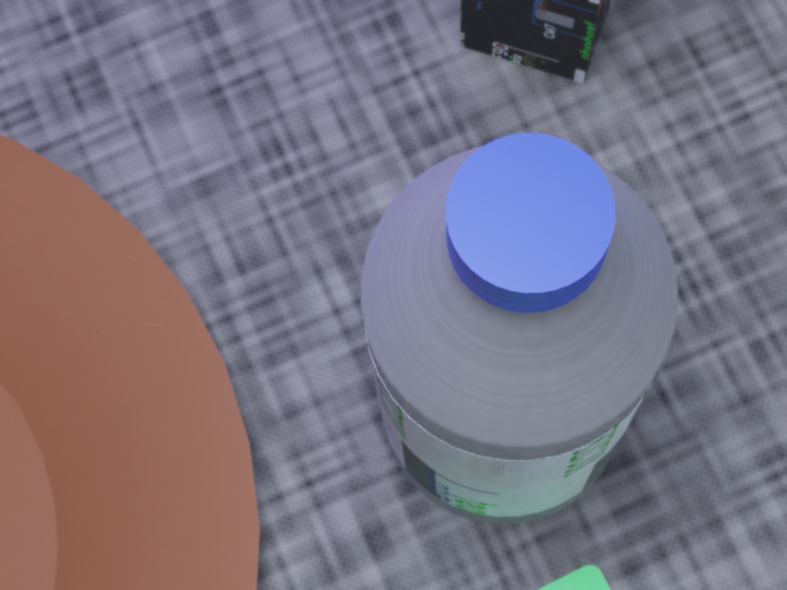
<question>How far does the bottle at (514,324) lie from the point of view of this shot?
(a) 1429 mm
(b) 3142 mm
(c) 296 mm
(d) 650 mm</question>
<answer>(c) 296 mm</answer>
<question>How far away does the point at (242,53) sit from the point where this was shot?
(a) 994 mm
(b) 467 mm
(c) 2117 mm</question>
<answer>(b) 467 mm</answer>
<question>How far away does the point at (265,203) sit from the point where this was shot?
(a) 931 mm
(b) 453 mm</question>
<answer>(b) 453 mm</answer>
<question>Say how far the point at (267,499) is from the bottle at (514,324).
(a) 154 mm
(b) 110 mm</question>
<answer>(a) 154 mm</answer>
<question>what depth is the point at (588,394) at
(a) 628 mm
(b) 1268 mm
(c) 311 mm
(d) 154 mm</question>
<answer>(c) 311 mm</answer>
